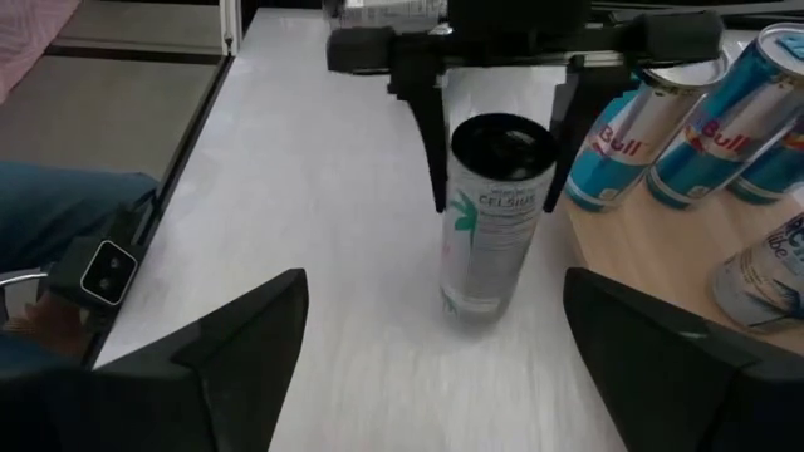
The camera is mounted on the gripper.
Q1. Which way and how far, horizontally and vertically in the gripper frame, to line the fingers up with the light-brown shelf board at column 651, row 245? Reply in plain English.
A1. The alignment correction needed for the light-brown shelf board at column 651, row 245 in gripper coordinates is 18.9 centimetres right and 7.1 centimetres down.

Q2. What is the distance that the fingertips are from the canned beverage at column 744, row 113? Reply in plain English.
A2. The Euclidean distance from the gripper fingertips to the canned beverage at column 744, row 113 is 27.3 centimetres.

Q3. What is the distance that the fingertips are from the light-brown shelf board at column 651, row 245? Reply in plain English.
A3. The Euclidean distance from the gripper fingertips to the light-brown shelf board at column 651, row 245 is 28.5 centimetres.

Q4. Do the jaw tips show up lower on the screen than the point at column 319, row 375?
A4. No.

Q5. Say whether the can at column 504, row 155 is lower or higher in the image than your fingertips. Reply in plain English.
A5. In the image, the can at column 504, row 155 appears higher than the fingertips.

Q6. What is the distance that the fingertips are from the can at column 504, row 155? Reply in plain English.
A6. The Euclidean distance from the gripper fingertips to the can at column 504, row 155 is 12.5 centimetres.

